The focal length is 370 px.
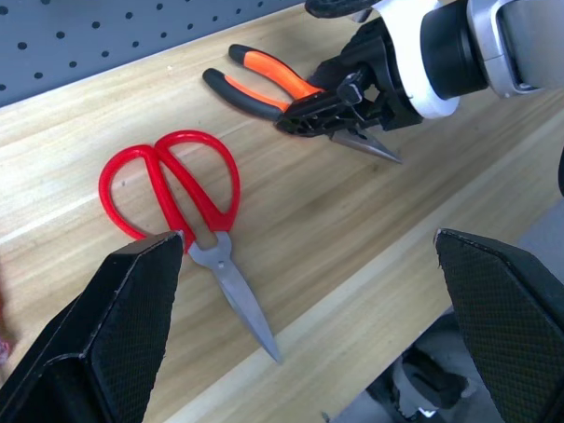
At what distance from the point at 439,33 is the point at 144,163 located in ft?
0.647

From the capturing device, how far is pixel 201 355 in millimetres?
206

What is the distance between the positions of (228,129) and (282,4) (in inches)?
6.36

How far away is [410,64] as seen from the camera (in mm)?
200

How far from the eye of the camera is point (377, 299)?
244mm

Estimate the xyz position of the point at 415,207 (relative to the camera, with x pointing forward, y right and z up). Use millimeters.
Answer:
(283, 102, 3)

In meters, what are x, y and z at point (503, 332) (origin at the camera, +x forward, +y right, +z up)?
(0.074, 0.045, -0.024)

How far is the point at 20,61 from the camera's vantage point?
0.239 m

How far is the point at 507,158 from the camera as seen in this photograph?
1.071ft

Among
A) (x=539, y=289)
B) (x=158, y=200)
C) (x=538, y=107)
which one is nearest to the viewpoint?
(x=539, y=289)

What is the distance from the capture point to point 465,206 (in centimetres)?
29.4

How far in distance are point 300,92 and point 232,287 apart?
158mm

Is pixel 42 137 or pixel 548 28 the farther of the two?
pixel 42 137

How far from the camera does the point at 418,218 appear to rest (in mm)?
280

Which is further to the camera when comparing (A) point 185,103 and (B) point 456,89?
(A) point 185,103

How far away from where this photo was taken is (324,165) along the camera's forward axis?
0.928 feet

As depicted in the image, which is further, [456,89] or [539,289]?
[456,89]

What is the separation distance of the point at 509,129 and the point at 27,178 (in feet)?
1.304

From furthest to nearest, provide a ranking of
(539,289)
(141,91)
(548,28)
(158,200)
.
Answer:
1. (141,91)
2. (158,200)
3. (548,28)
4. (539,289)

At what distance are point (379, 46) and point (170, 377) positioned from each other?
0.218 metres

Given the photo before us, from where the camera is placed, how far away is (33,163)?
238 mm

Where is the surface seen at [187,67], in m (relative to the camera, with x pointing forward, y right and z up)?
(0.300, -0.078, 0.119)

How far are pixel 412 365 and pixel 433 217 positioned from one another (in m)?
0.335
